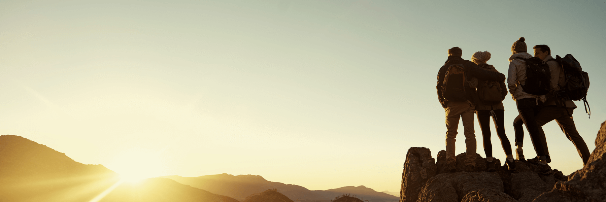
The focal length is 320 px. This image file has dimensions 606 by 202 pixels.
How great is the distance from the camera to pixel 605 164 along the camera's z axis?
9.04 ft

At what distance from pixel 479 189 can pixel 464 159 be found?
2072 millimetres

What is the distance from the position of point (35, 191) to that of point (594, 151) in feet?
94.0

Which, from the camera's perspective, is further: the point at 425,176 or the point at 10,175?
the point at 10,175

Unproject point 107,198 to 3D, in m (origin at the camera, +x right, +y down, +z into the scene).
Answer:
(-14.91, 7.46, 24.52)

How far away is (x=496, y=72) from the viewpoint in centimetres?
666

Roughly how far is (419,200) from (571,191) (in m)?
4.09

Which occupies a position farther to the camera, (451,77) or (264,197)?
(264,197)

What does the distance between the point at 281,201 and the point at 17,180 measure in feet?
70.7

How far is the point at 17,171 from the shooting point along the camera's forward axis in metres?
22.5

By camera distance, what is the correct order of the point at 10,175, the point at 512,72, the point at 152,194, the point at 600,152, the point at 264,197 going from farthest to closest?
the point at 264,197 → the point at 152,194 → the point at 10,175 → the point at 512,72 → the point at 600,152

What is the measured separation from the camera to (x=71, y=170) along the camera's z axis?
25750 millimetres

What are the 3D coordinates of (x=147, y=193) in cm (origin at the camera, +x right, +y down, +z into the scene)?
(-1334, 795, 2753)

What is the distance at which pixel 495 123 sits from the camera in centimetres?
675

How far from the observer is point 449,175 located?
6711 millimetres

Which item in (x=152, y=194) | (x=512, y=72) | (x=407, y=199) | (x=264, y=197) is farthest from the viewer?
(x=264, y=197)

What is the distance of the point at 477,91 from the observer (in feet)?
22.1

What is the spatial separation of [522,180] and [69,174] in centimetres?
2979

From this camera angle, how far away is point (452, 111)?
6730 mm

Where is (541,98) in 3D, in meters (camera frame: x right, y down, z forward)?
(4.33, -0.05, 5.84)

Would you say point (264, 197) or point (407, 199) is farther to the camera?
point (264, 197)

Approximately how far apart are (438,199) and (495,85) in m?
2.64

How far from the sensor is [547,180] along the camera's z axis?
6133mm
